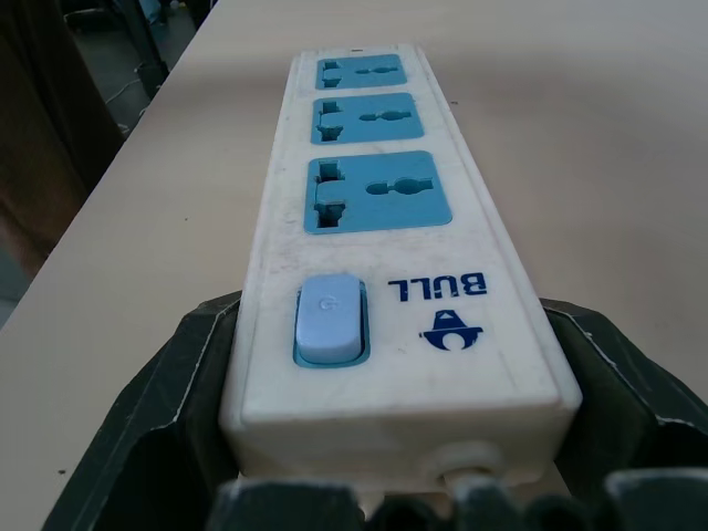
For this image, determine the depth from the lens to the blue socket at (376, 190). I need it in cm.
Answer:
About 10.8 cm
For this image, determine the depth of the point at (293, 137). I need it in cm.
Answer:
About 12.7 cm
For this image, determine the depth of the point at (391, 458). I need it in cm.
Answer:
About 6.9 cm
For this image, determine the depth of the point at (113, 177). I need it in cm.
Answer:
About 18.9 cm
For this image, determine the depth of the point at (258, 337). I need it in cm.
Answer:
About 7.2 cm
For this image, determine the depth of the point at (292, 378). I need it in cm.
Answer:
About 6.7 cm
